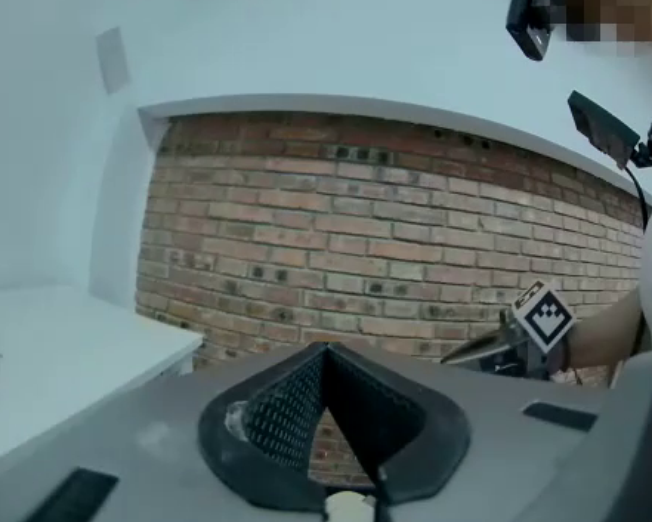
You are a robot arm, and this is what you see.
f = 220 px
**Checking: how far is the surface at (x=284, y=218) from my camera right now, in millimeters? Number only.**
681

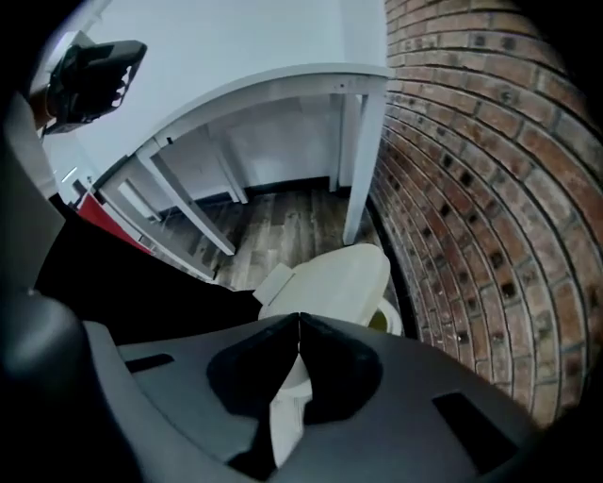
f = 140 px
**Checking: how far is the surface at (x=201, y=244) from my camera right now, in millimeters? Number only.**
983

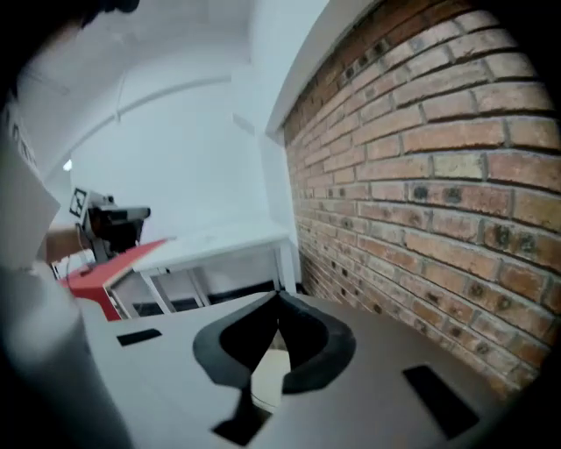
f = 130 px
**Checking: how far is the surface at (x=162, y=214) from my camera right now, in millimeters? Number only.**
928

